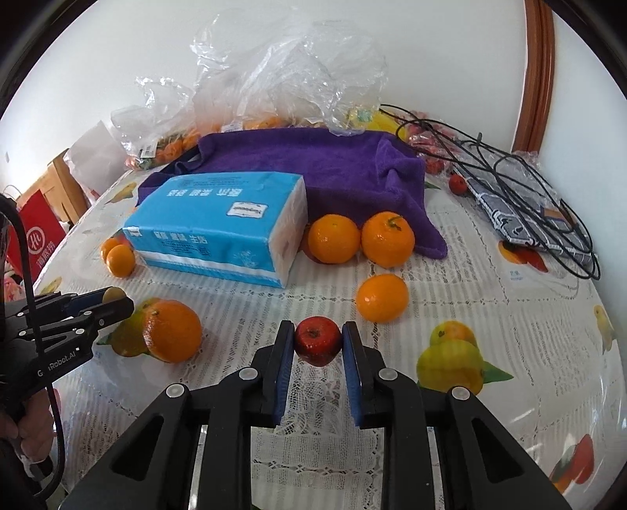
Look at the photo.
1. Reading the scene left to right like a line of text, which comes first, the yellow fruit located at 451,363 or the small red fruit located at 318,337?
The small red fruit
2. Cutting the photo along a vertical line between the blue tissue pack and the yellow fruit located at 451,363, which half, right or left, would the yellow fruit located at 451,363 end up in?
Right
